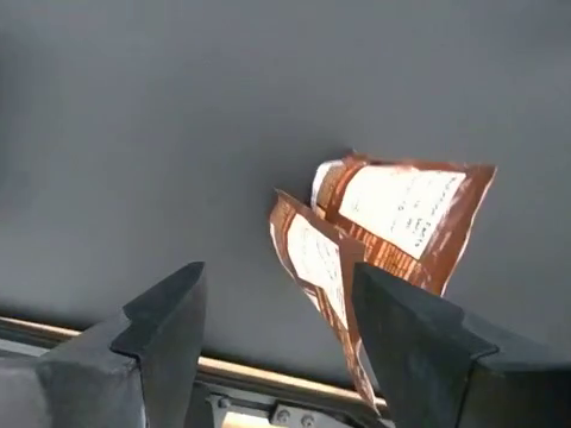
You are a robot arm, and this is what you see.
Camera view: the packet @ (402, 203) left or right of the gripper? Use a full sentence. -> The side of the gripper that the packet @ (402, 203) is on is the right.
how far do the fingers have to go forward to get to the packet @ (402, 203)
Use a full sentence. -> Along where the gripper points, the separation between its tips and the packet @ (402, 203) is 7.7 centimetres.
